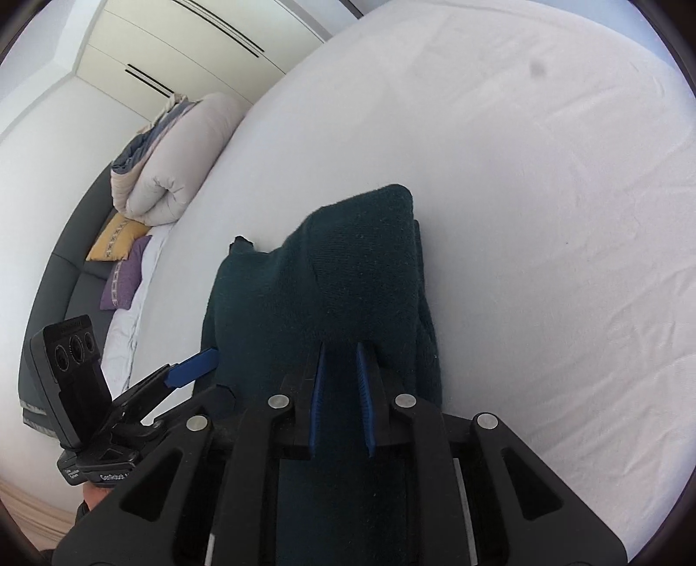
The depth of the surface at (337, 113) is 11.9 in.
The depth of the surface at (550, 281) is 3.9 in.
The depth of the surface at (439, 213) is 6.1 in.
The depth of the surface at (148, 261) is 38.0 in.
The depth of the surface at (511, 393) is 3.8 in.
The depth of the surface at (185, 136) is 32.5 in.
